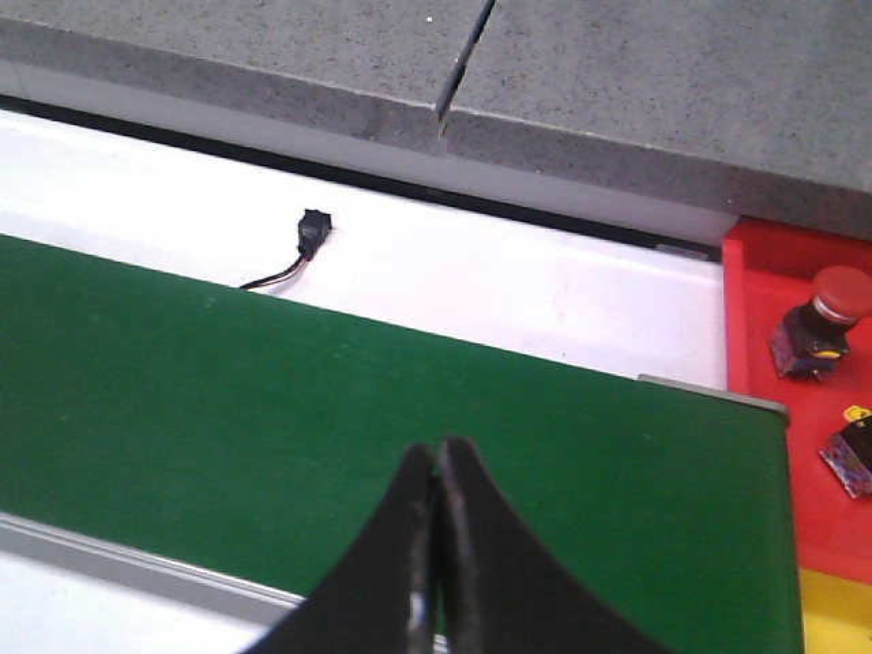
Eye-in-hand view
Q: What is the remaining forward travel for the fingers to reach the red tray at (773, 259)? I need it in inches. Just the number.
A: 14.7
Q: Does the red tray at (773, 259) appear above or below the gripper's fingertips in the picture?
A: above
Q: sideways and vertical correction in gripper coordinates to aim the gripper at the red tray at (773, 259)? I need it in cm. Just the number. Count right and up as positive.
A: (24.0, -6.5)
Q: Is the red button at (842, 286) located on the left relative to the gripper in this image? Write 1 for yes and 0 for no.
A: 0
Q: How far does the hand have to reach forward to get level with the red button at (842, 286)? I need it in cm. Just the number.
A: 27.6
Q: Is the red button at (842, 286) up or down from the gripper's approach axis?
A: down
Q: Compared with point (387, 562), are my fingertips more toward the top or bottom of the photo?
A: top
